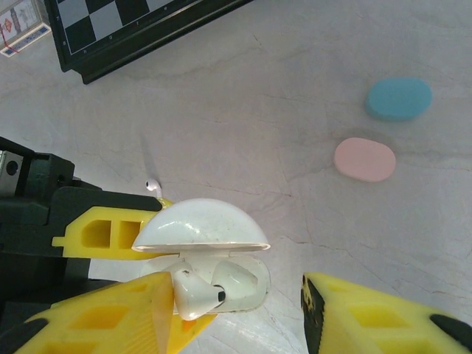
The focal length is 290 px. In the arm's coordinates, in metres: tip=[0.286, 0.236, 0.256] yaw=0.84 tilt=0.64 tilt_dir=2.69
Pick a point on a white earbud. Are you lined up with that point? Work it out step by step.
White earbud: at (193, 293)
Spot straight below the gripper: (242, 281)
Gap right in the image ≈ -0.017 m
Gap up in the image ≈ -0.004 m
Image right, in the arm's axes = (cos(yaw), sin(yaw)) = (cos(0.84), sin(0.84)) = (0.667, 0.745)
Image up, in the arm's axes = (-sin(yaw), cos(yaw)) = (-0.745, 0.667)
Move = gap right * image right + gap up * image up = -0.017 * (0.667, 0.745) + (-0.004) * (-0.745, 0.667) = (-0.008, -0.015) m
Target = tip + move = (0.286, 0.236) + (-0.008, -0.015) = (0.278, 0.221) m
Distance to move = sqrt((-0.008)^2 + (-0.015)^2) = 0.017 m
Lined up (within 0.02 m)? 0.017 < 0.02, so yes
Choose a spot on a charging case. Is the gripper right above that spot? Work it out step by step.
Charging case: at (221, 284)
Spot straight below the gripper: (242, 281)
Gap right in the image ≈ -0.008 m
Gap up in the image ≈ -0.002 m
Image right, in the arm's axes = (cos(yaw), sin(yaw)) = (cos(0.84), sin(0.84)) = (0.667, 0.745)
Image up, in the arm's axes = (-sin(yaw), cos(yaw)) = (-0.745, 0.667)
Move = gap right * image right + gap up * image up = -0.008 * (0.667, 0.745) + (-0.002) * (-0.745, 0.667) = (-0.004, -0.007) m
Target = tip + move = (0.286, 0.236) + (-0.004, -0.007) = (0.282, 0.229) m
Distance to move = sqrt((-0.004)^2 + (-0.007)^2) = 0.008 m
Lined up (within 0.02 m)? 0.008 < 0.02, so yes
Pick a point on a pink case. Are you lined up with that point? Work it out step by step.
Pink case: at (364, 158)
Spot straight below the gripper: (242, 281)
Gap right in the image ≈ 0.090 m
Gap up in the image ≈ 0.084 m
Image right, in the arm's axes = (cos(yaw), sin(yaw)) = (cos(0.84), sin(0.84)) = (0.667, 0.745)
Image up, in the arm's axes = (-sin(yaw), cos(yaw)) = (-0.745, 0.667)
Move = gap right * image right + gap up * image up = 0.090 * (0.667, 0.745) + 0.084 * (-0.745, 0.667) = (-0.003, 0.123) m
Target = tip + move = (0.286, 0.236) + (-0.003, 0.123) = (0.283, 0.359) m
Distance to move = sqrt((-0.003)^2 + 0.123^2) = 0.123 m
Lined up (within 0.02 m)? 0.123 >= 0.02, so no
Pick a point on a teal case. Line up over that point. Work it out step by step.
Teal case: at (398, 98)
Spot straight below the gripper: (242, 281)
Gap right in the image ≈ 0.126 m
Gap up in the image ≈ 0.144 m
Image right, in the arm's axes = (cos(yaw), sin(yaw)) = (cos(0.84), sin(0.84)) = (0.667, 0.745)
Image up, in the arm's axes = (-sin(yaw), cos(yaw)) = (-0.745, 0.667)
Move = gap right * image right + gap up * image up = 0.126 * (0.667, 0.745) + 0.144 * (-0.745, 0.667) = (-0.023, 0.190) m
Target = tip + move = (0.286, 0.236) + (-0.023, 0.190) = (0.263, 0.426) m
Distance to move = sqrt((-0.023)^2 + 0.190^2) = 0.191 m
Lined up to begin with (within 0.02 m)? 0.191 >= 0.02, so no
